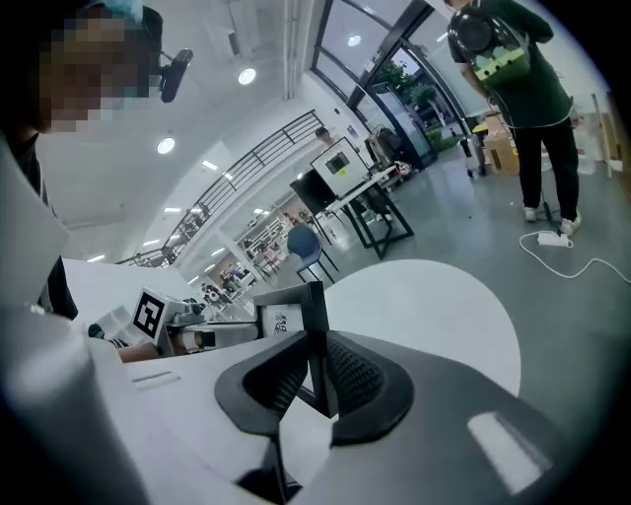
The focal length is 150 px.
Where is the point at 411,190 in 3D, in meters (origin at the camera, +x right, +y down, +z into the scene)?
(1.946, -1.327, 2.550)

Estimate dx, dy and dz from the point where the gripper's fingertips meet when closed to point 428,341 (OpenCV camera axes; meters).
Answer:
(0.195, 0.088, 0.085)

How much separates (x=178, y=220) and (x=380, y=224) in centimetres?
741.7

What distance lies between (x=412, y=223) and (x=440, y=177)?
1561mm

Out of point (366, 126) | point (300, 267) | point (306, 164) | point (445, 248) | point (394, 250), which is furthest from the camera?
point (306, 164)

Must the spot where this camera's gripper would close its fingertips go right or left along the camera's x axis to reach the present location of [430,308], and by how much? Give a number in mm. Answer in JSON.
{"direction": "right", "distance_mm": 223}

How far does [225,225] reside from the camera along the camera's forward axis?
5.50m

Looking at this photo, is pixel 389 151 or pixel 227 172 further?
pixel 227 172

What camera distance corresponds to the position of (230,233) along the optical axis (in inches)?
221.31

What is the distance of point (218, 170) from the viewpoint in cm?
466.2

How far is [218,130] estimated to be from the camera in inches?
151.16

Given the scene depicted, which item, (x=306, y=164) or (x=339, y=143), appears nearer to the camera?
(x=339, y=143)

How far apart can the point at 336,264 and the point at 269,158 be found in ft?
15.45

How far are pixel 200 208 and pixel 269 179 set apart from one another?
299.9cm

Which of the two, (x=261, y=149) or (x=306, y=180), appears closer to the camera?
(x=306, y=180)

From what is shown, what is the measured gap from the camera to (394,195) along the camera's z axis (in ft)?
9.78

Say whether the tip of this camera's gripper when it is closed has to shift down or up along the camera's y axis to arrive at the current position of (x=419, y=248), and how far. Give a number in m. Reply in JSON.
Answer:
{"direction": "up", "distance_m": 0.141}

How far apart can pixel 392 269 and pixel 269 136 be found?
6.10 m

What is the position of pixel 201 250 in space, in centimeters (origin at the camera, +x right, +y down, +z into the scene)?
(-454.7, -27.0, 514.1)

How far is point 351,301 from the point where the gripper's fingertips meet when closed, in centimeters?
31.1

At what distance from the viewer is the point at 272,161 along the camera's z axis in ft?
14.51

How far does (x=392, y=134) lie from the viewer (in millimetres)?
2747

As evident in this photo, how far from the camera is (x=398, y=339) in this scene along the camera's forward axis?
231 mm

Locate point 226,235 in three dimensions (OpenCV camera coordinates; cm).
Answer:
(-330.3, -80.1, 505.0)

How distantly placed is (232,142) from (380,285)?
267.16 inches

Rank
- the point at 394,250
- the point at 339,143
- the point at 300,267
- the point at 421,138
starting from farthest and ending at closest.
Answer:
the point at 421,138 > the point at 300,267 > the point at 394,250 > the point at 339,143

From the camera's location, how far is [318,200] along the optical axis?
1741 mm
